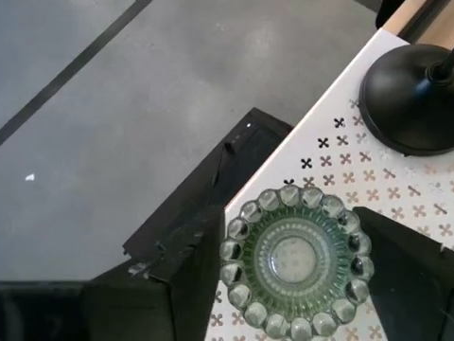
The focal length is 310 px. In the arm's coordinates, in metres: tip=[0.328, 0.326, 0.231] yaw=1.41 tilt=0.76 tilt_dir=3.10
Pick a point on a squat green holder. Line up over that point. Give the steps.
Squat green holder: at (297, 260)
Where the gripper would land: (290, 228)
Offset right in the picture ≈ 0.002 m
Offset up in the picture ≈ -0.014 m
Picture right, in the arm's axes = (cos(yaw), sin(yaw)) = (cos(1.41), sin(1.41)) = (0.160, 0.987)
Picture up, in the arm's axes = (-sin(yaw), cos(yaw)) = (-0.987, 0.160)
Move = offset right × picture right + offset up × picture up = 0.002 × (0.160, 0.987) + (-0.014) × (-0.987, 0.160) = (0.014, 0.000) m
Goal = tip + move = (0.328, 0.326) + (0.014, 0.000) = (0.342, 0.326) m
Length of the move = √(0.014² + 0.000²) = 0.014 m
Lined up to begin with (within 0.02 m)? 0.014 < 0.02, so yes
